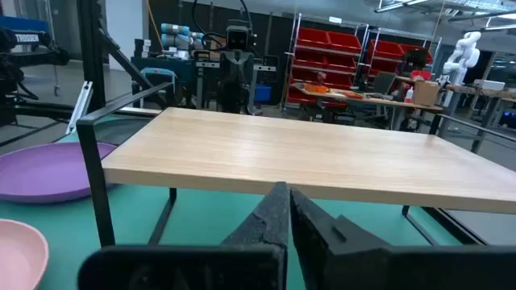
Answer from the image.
alignment offset from the gripper's centerline to the pink plate @ <24, 246> (centimeters; positive means right and up):
-26.1, -14.1
fingertip plane to the pink plate @ <24, 246> (centimeters):
12.4
